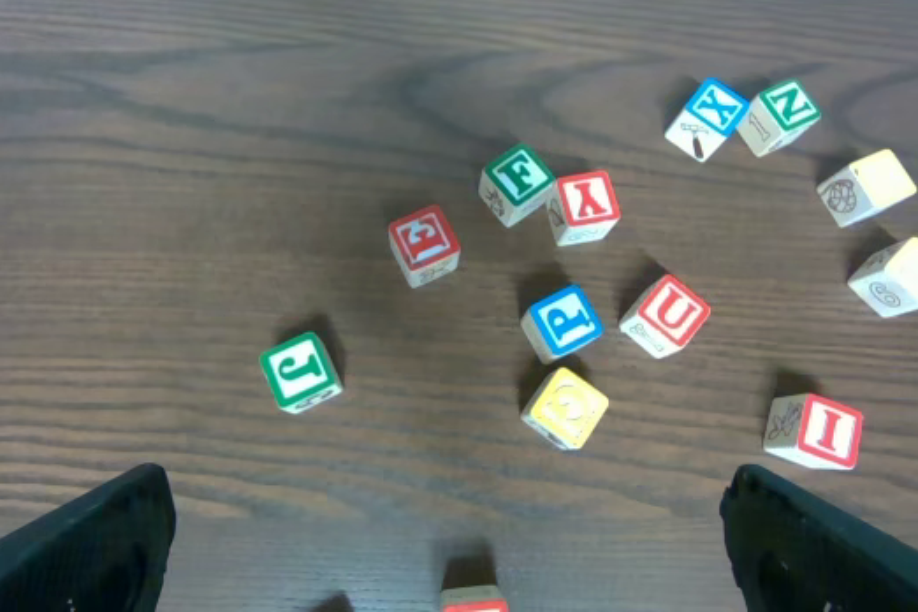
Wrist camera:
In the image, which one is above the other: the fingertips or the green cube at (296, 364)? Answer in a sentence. The green cube at (296, 364) appears above the fingertips in the image.
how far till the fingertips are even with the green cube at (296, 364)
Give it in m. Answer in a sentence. Moving straight along its axis, the tool tip reaches the level of the green cube at (296, 364) after 0.168 metres.
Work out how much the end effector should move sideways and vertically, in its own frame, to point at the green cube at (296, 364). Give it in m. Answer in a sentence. To center the green cube at (296, 364) on the tool axis, the gripper moves 0.073 metres left and 0.083 metres down.
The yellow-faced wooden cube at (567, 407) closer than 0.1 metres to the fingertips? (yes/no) No.
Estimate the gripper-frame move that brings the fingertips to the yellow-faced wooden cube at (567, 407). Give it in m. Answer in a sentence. Measured from the fingertips in the tool frame, the yellow-faced wooden cube at (567, 407) lies 0.061 metres right, 0.102 metres down and 0.159 metres forward.
